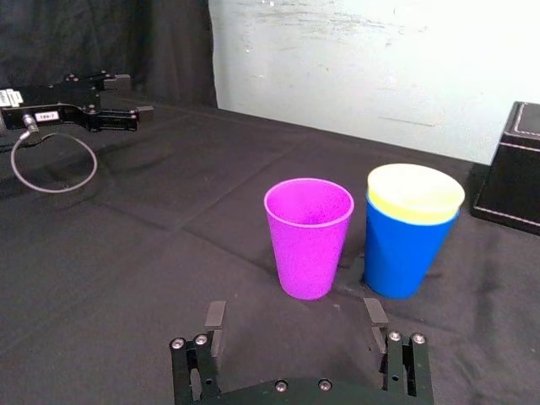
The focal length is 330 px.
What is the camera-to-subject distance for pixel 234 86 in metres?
0.980

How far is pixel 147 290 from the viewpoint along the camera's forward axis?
0.910 feet

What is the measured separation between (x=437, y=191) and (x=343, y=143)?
0.296 m

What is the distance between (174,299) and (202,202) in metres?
0.147

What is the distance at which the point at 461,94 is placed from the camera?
655mm

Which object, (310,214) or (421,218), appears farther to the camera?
(310,214)

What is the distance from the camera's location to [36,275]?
0.293 meters

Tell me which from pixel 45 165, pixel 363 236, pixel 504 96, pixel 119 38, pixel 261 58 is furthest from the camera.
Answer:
pixel 261 58

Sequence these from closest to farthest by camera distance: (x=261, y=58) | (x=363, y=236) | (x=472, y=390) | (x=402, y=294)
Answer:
1. (x=472, y=390)
2. (x=402, y=294)
3. (x=363, y=236)
4. (x=261, y=58)

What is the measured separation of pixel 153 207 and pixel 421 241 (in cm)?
28.7

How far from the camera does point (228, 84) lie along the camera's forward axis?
990mm

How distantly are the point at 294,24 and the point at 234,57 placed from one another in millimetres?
218

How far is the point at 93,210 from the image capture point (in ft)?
1.248

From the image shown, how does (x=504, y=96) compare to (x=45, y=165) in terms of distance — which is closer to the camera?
(x=45, y=165)

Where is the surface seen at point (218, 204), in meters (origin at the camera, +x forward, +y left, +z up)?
(0.387, 0.064, 0.004)

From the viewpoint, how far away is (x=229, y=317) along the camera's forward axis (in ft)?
0.832

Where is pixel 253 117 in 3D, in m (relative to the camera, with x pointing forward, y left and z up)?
(0.641, 0.039, 0.174)

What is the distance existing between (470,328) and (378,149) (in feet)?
1.047

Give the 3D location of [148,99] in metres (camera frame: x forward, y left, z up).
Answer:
(0.771, 0.290, 0.254)

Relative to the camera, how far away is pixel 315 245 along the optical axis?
0.735ft

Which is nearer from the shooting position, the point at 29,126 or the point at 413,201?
the point at 413,201

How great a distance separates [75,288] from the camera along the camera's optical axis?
11.00 inches

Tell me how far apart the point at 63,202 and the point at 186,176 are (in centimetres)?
14.8
